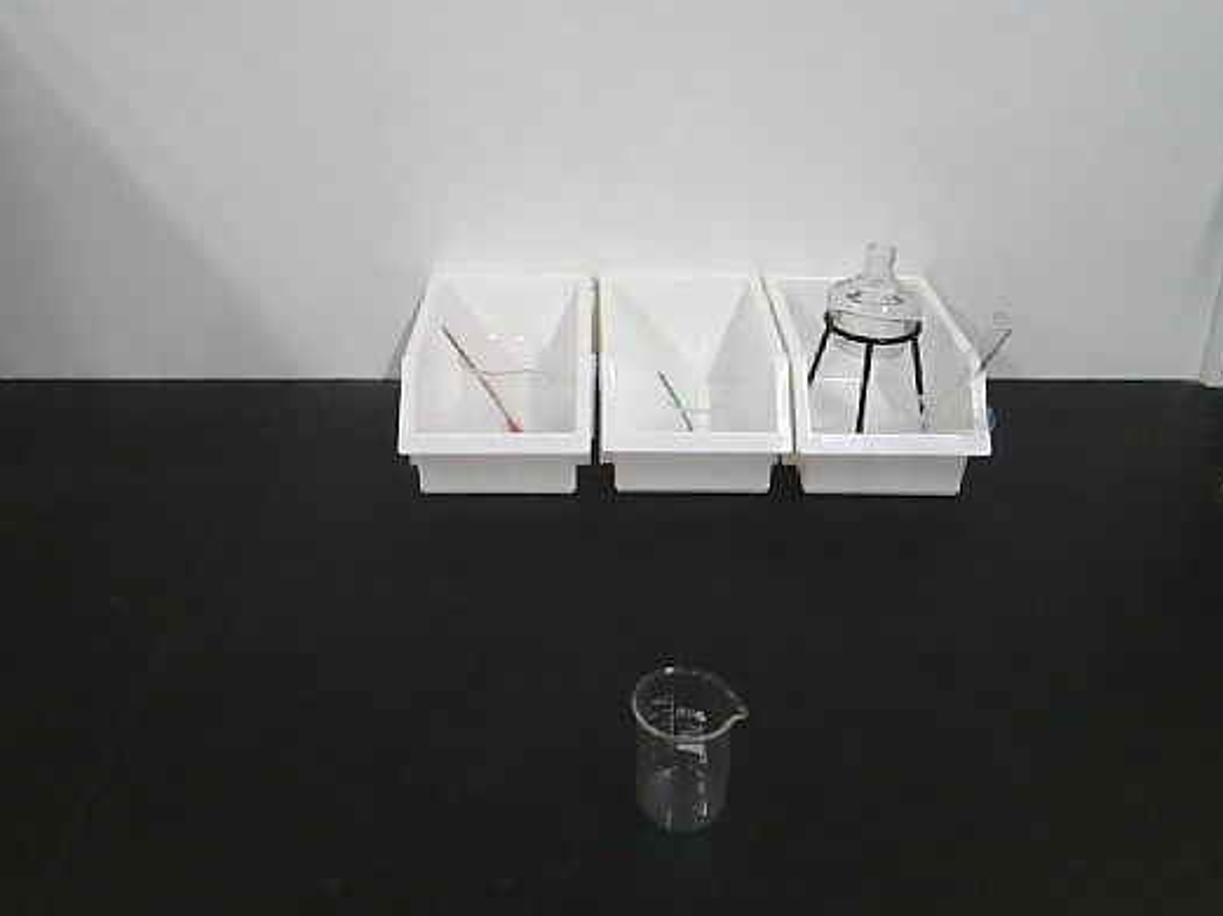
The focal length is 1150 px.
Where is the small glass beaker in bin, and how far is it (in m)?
(508, 355), 1.115 m
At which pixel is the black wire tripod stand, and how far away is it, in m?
(914, 337), 1.050 m
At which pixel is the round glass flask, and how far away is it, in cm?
(876, 315), 96.7 cm
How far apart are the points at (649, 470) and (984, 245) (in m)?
0.411
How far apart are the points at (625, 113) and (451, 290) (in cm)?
23.3
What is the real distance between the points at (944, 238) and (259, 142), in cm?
64.5
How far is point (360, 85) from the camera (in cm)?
103.3
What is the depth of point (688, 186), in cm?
107.2
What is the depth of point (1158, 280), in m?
1.113
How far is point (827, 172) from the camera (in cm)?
106.4
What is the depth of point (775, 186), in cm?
107.0
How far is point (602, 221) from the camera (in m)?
1.089
